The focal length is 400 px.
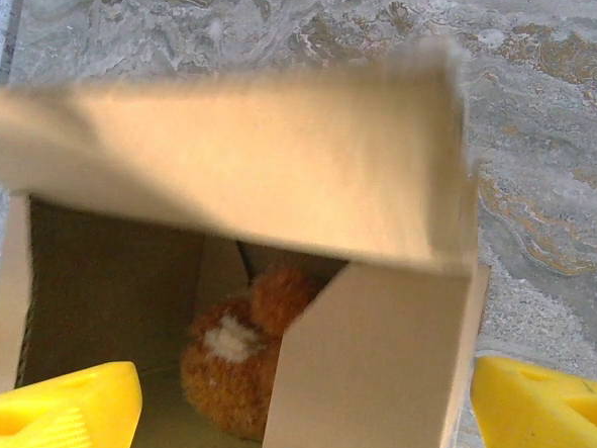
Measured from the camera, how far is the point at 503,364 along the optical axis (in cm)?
8.4

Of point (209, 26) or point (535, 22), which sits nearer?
point (535, 22)

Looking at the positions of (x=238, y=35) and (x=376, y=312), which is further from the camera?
(x=238, y=35)

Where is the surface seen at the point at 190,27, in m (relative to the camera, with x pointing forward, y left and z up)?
(0.398, 0.109, 0.197)

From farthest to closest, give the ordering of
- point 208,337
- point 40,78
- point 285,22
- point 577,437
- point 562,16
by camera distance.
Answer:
point 40,78 → point 285,22 → point 562,16 → point 208,337 → point 577,437

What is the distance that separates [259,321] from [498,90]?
0.701 ft

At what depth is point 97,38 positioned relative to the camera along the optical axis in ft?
1.535

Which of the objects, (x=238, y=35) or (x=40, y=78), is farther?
(x=40, y=78)

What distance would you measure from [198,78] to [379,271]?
32.5 centimetres

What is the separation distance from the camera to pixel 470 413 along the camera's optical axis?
24.7 cm

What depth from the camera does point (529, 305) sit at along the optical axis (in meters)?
0.238

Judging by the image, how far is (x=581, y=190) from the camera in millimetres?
232

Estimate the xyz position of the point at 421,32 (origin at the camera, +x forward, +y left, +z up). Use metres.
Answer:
(0.288, -0.090, 0.140)

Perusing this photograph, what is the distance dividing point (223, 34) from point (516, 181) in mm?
289

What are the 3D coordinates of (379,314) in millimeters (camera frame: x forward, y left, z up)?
(127, -26, -29)

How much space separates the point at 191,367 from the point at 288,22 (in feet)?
0.944

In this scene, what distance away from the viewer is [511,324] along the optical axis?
241 millimetres

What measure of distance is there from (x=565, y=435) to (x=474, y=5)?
11.45 inches

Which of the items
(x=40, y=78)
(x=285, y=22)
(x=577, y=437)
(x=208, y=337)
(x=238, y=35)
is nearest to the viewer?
(x=577, y=437)

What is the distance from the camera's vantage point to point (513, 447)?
0.076 m

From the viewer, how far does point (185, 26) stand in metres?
0.401

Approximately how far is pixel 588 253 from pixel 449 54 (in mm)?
159

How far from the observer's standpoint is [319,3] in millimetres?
330
